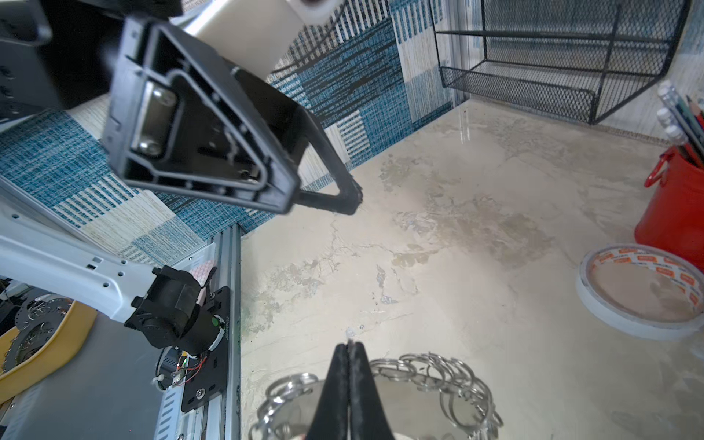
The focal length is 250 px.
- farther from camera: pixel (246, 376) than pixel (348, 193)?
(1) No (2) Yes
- (2) Yes
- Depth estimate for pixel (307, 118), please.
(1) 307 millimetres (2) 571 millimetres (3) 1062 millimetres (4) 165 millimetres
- (4) 165 millimetres
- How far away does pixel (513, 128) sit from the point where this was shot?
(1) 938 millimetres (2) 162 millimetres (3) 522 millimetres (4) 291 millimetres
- (3) 522 millimetres
